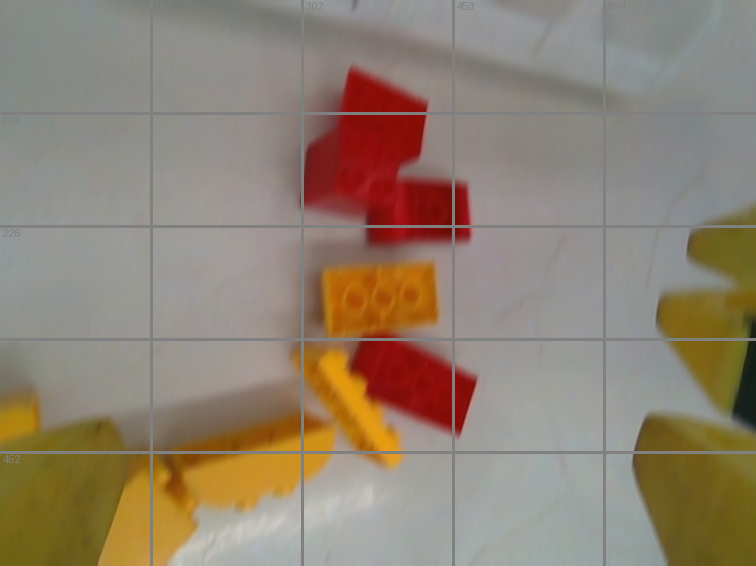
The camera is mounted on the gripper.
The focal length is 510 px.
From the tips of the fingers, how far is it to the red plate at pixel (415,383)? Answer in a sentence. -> The straight-line distance between the gripper tips and the red plate at pixel (415,383) is 16.4 cm.
